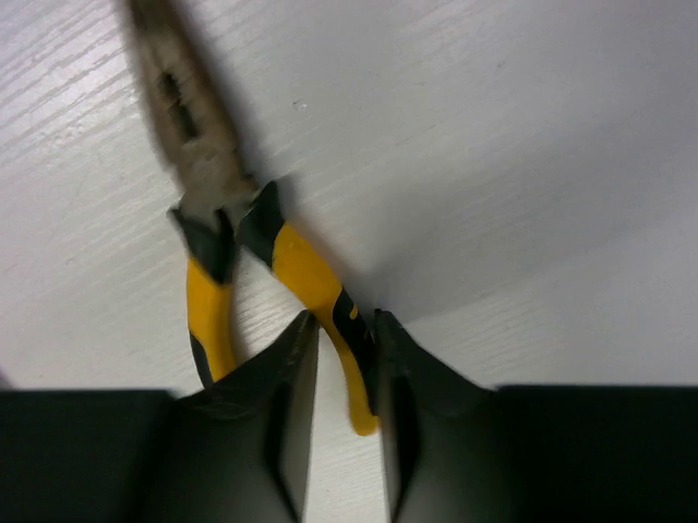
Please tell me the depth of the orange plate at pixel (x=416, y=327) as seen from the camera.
not in frame

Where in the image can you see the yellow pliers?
(x=304, y=272)

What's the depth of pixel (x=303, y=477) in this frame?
approx. 11.0 cm

